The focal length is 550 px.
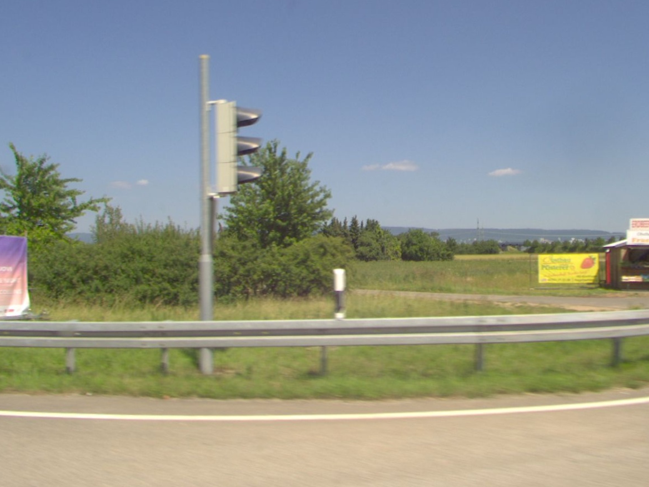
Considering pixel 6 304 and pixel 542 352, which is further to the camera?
pixel 6 304

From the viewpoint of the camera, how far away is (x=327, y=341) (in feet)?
20.8

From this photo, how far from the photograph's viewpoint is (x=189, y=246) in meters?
20.2

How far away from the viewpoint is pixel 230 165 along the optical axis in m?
7.07

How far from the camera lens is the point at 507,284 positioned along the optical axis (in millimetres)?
30639

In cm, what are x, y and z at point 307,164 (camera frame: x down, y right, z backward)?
(-307, -68, -2227)

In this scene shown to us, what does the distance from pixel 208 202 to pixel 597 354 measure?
6.23 metres

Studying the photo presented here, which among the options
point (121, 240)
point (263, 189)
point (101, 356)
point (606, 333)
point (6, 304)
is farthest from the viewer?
point (263, 189)

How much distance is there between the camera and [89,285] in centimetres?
1936

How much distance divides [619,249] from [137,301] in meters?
23.3

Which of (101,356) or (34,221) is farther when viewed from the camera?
(34,221)

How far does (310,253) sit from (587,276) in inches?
668

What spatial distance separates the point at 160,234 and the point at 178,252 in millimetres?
2032

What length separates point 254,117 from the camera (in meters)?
7.06

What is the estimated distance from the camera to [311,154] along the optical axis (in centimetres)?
2224

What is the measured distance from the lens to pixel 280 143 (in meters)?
21.5

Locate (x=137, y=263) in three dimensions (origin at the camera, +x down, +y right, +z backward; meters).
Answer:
(0.68, -6.62, -19.53)

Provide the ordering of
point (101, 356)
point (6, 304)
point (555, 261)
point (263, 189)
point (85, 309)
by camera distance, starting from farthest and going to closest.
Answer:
point (555, 261) → point (263, 189) → point (85, 309) → point (6, 304) → point (101, 356)

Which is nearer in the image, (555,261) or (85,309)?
(85,309)

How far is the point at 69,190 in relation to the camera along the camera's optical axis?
73.0 feet

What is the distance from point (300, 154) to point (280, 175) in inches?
66.6

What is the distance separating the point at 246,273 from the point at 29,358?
38.0 ft

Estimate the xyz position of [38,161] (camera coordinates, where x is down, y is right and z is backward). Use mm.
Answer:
(-3095, -11215, -21827)
